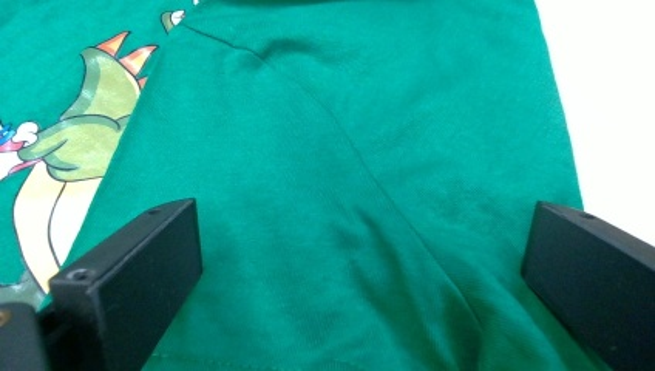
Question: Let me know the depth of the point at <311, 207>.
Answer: 13.0 centimeters

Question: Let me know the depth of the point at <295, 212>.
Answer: 13.0 centimeters

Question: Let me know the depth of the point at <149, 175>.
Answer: 13.0 centimeters

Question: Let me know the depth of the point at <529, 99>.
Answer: 13.3 centimeters

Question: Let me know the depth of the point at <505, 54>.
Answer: 14.0 centimeters

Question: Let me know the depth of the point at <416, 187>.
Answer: 13.0 centimeters

